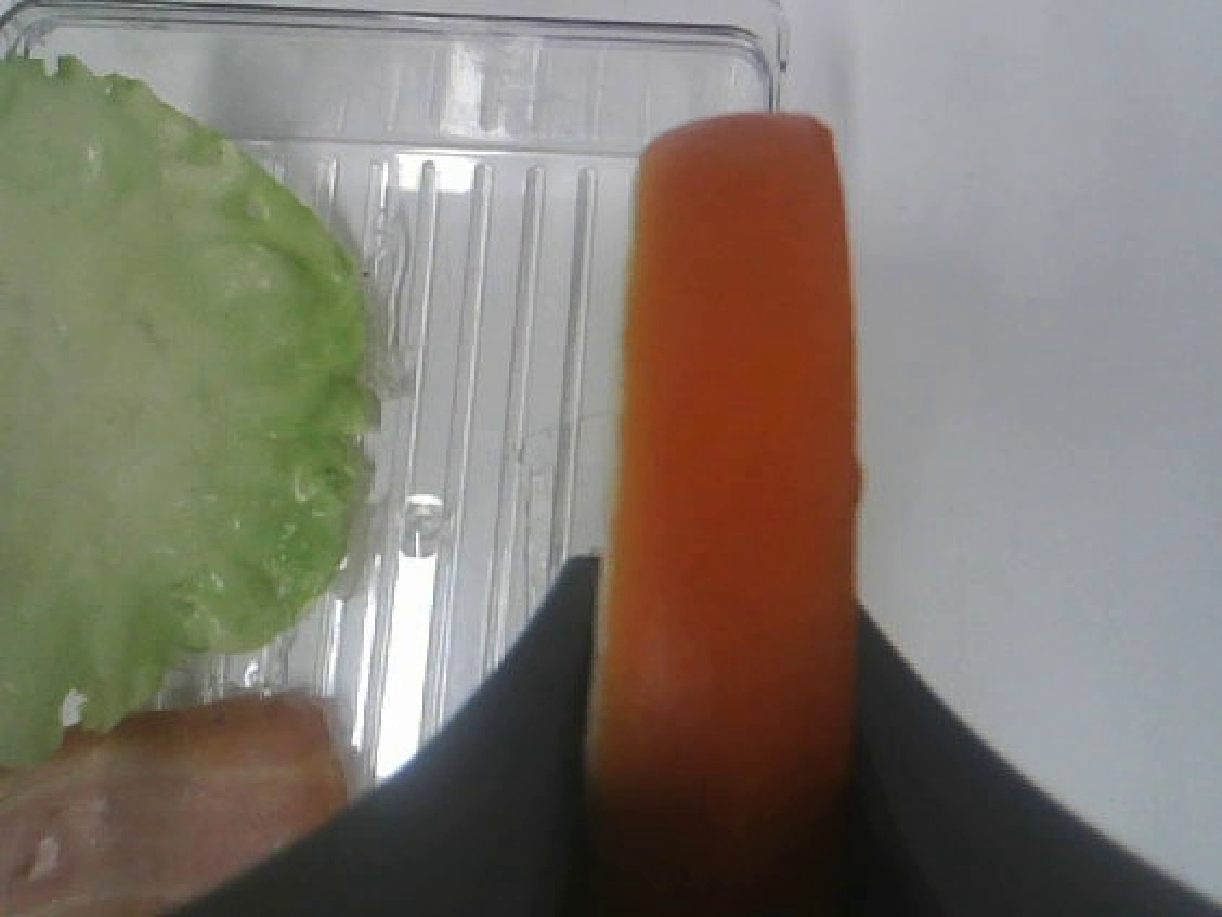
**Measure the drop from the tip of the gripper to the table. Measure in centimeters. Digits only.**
9.2

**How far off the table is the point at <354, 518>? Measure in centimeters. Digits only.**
0.0

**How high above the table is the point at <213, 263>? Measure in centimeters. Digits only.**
1.8

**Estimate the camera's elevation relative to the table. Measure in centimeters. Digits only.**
21.6

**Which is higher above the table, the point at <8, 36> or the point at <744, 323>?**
point at <744, 323>

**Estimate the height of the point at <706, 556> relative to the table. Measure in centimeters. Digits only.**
13.9

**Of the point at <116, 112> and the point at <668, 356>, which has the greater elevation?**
point at <668, 356>

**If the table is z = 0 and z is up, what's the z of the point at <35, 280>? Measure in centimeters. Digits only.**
4.3

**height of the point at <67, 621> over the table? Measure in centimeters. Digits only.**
3.0

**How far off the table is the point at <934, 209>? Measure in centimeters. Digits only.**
0.0

